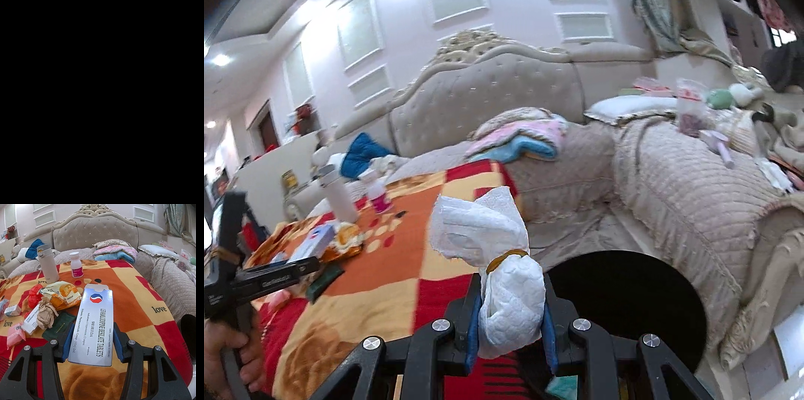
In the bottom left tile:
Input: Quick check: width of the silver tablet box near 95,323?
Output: That'd be about 4.5 cm.
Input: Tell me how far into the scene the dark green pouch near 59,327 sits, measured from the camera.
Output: Around 20.6 cm.
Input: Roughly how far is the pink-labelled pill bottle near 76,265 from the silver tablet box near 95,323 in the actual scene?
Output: 31.0 cm
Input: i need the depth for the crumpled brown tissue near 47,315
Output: 19.0 cm or so.
